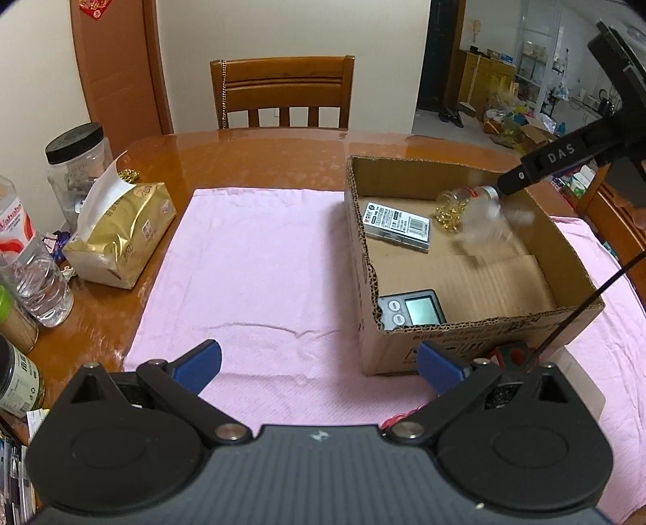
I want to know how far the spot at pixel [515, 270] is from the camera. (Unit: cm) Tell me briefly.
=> From where the picture was taken, the spot at pixel [515, 270] is about 30.9 cm away.
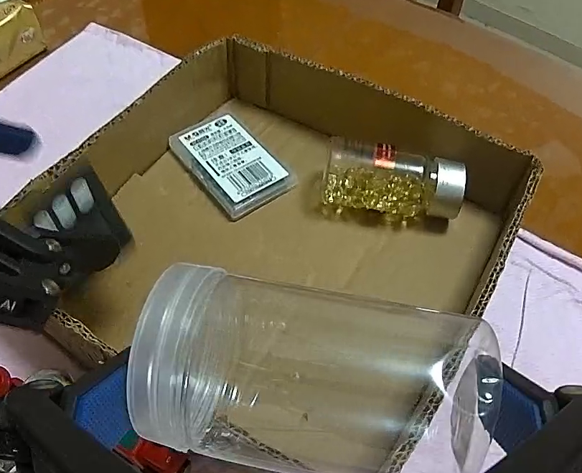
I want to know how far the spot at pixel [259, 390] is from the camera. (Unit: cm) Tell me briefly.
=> From where the picture was taken, the spot at pixel [259, 390] is about 10.4 cm away.
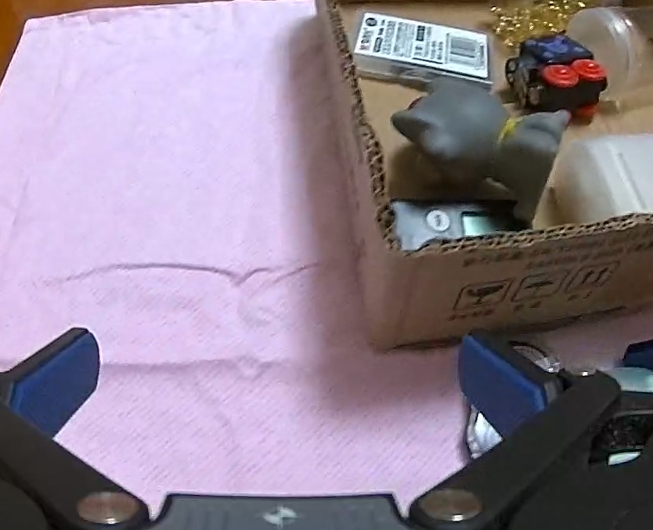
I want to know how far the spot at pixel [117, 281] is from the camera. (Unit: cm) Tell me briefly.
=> From where the picture was taken, the spot at pixel [117, 281] is about 26.1 cm away.
